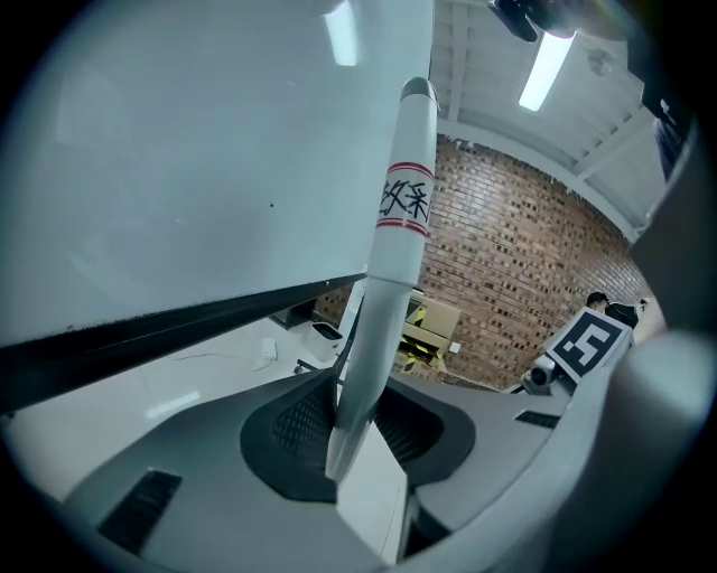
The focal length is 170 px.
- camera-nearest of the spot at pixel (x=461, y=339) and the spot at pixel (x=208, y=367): the spot at pixel (x=208, y=367)
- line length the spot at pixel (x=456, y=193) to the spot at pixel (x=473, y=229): 0.40 m
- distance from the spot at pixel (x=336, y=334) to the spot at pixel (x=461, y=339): 1.17 m
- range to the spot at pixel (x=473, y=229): 1.35 m
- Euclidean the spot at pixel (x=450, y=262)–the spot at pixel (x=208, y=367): 2.01 m
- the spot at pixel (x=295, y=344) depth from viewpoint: 1.36 m
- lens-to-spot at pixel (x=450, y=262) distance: 1.43 m
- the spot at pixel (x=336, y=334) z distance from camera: 1.37 m
